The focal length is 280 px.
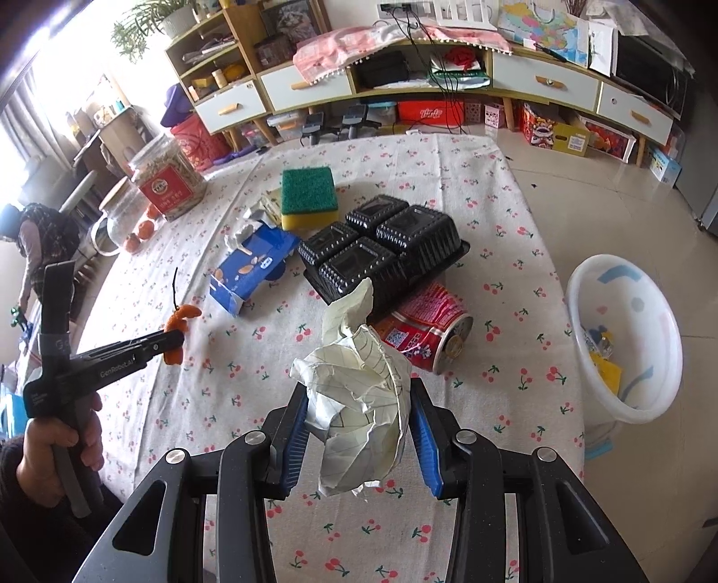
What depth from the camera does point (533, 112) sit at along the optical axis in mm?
697

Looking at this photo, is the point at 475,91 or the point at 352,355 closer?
the point at 352,355

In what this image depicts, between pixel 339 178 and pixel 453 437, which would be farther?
pixel 339 178

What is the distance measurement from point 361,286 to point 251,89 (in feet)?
4.075

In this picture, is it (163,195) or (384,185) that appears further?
(163,195)

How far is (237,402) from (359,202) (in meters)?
0.247

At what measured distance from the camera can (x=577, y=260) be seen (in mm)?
540

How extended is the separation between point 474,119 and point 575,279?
110.3cm

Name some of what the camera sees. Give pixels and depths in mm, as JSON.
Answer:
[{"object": "white trash basin", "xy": [578, 292], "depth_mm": 203}, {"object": "red cup", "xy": [427, 328], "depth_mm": 171}, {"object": "crumpled white paper", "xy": [359, 403], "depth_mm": 95}]

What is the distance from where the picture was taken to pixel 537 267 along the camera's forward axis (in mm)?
220

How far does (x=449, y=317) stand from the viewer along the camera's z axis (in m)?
0.164

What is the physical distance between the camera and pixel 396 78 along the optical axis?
0.793 metres

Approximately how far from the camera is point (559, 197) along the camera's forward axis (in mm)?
643

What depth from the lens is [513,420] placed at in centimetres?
16.6

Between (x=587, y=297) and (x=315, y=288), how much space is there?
32.9cm

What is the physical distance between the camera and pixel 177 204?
0.379m

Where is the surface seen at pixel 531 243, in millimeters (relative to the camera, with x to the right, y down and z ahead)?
(171, -73, 234)

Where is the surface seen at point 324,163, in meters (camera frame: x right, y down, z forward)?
(-0.054, -0.224, 0.360)
